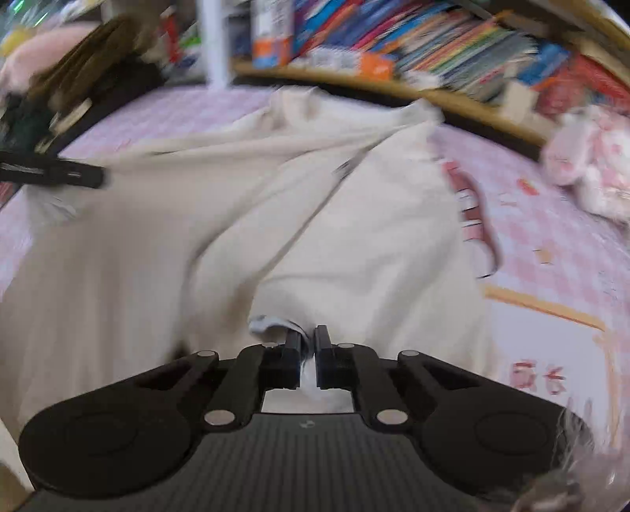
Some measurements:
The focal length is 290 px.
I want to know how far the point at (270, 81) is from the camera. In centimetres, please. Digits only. 48.7
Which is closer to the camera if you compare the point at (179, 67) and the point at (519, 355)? point at (519, 355)
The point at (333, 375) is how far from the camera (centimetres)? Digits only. 9.1
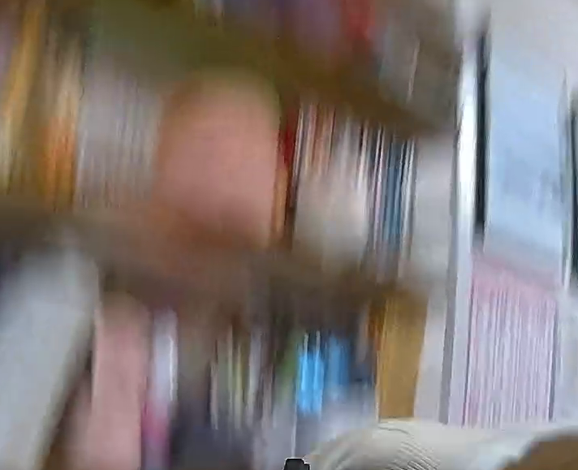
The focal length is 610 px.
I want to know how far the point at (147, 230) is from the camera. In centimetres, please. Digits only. 63.7
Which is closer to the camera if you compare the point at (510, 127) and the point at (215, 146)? point at (215, 146)
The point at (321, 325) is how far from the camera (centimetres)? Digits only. 77.1
